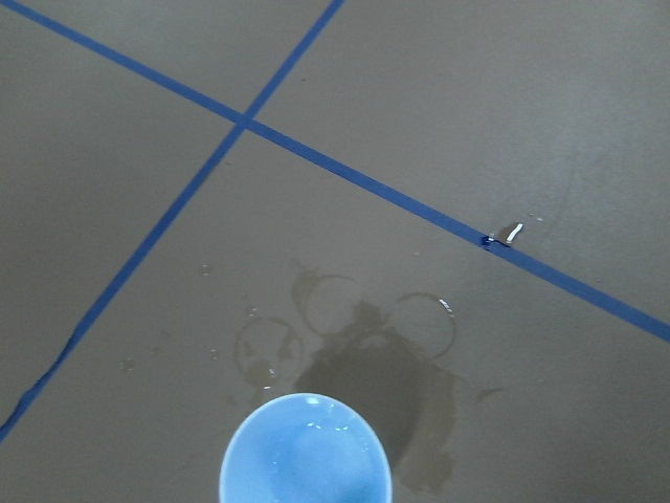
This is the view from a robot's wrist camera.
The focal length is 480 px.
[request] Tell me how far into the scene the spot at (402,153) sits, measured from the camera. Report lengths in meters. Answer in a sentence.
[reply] The estimated depth of the spot at (402,153) from the camera is 0.366 meters.
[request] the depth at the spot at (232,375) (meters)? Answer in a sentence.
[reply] The spot at (232,375) is at a depth of 0.320 meters.
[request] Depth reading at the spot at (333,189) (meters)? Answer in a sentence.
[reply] The distance between the lens and the spot at (333,189) is 0.364 meters.
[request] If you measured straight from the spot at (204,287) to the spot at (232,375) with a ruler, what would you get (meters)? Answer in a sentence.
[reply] The spot at (204,287) and the spot at (232,375) sit about 0.068 meters from each other.
